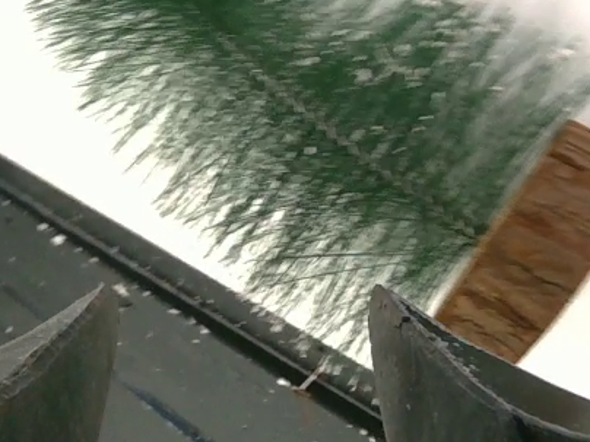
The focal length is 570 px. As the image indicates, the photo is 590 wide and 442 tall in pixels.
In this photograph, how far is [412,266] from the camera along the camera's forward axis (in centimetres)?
25.4

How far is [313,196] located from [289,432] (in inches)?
4.69

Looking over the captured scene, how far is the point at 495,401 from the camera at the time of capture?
0.261ft

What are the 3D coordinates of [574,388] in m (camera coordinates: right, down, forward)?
(0.107, 0.064, 0.224)

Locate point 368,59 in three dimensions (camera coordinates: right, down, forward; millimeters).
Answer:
(32, -71, 255)

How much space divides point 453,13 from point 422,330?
6.57 inches

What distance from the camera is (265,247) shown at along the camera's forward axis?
29.0 cm

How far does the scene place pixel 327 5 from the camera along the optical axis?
262 millimetres

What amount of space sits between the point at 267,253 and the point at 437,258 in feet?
0.28

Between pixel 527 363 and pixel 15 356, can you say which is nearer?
pixel 15 356

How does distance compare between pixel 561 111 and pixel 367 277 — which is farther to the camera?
pixel 367 277

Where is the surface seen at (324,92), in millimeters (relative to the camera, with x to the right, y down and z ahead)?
(13, -59, 266)

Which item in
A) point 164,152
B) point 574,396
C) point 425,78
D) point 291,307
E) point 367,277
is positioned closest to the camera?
point 574,396

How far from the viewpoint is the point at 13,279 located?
15.51 inches

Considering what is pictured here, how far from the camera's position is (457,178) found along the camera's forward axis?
24.2 cm

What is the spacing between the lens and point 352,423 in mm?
271

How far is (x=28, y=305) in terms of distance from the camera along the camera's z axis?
386 millimetres

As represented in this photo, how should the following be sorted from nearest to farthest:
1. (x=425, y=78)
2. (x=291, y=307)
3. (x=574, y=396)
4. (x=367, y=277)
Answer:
(x=574, y=396), (x=425, y=78), (x=367, y=277), (x=291, y=307)

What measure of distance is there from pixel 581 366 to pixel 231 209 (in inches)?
6.79

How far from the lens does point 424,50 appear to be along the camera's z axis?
0.24m

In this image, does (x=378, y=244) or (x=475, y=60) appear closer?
(x=475, y=60)

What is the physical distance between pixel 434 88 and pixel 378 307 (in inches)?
5.31

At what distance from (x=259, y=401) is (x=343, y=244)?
96mm
